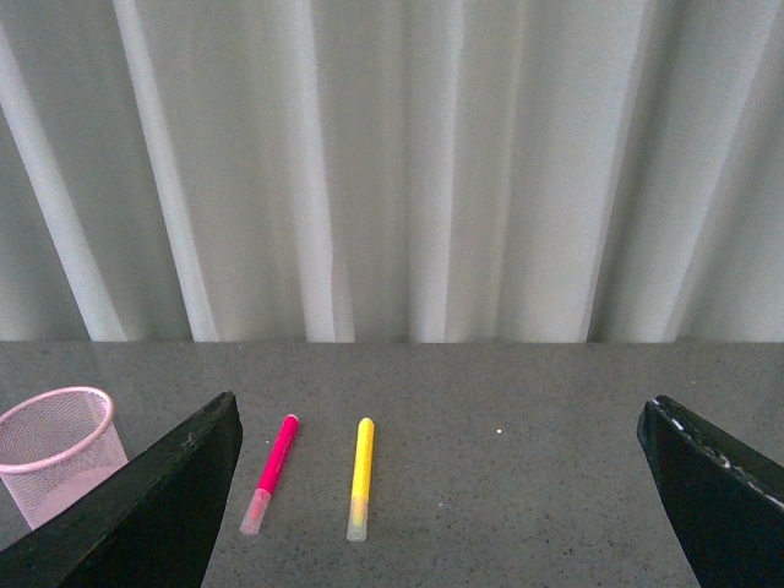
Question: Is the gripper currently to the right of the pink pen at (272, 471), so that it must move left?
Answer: yep

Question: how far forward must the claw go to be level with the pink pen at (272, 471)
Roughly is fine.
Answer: 23 centimetres

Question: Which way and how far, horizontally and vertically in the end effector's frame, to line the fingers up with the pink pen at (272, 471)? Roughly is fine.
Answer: 12 centimetres left, 29 centimetres down

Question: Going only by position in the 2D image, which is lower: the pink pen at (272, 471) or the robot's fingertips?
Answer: the pink pen at (272, 471)

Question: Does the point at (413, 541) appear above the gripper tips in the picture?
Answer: nope

